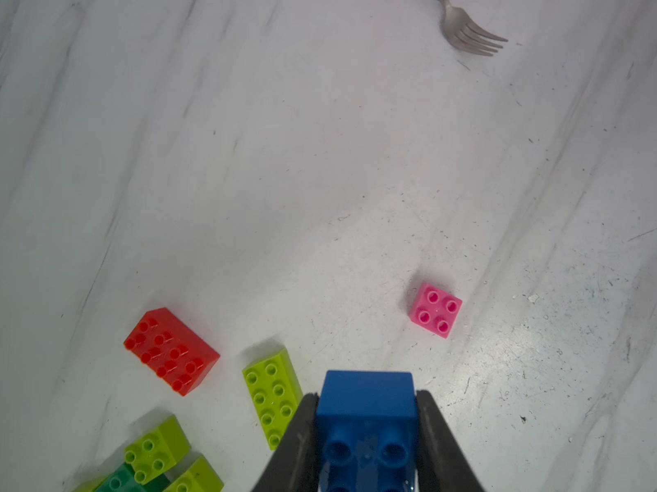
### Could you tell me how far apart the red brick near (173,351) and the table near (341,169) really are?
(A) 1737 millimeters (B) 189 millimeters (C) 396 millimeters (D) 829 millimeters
(B)

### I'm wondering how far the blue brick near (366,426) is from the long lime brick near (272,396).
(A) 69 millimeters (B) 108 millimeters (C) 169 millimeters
(C)

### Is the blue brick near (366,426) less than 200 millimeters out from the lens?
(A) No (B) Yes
(B)

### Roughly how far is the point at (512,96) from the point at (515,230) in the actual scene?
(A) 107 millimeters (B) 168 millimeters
(A)

